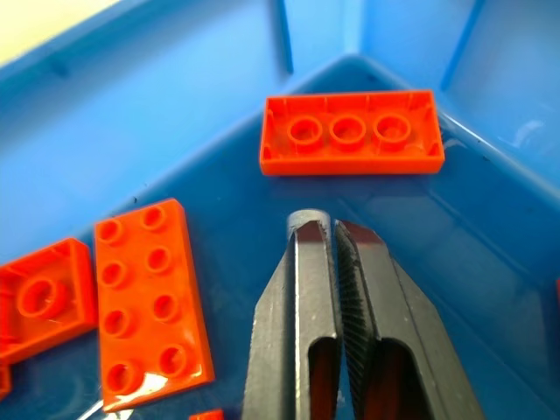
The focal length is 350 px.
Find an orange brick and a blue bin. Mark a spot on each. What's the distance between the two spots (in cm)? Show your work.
Orange brick: at (152, 330), depth ≈ 10.1 cm
Blue bin: at (136, 113), depth ≈ 11.4 cm
Offset across the image ≈ 6.8 cm
Depth offset = 11.4 − 10.1 = 1.3 cm
Distance = √(offset across the image² + depth offset²) = √(6.8² + 1.3²) = 6.9 cm
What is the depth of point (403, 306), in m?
0.063
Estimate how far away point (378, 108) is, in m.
0.128
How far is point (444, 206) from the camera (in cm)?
11.7
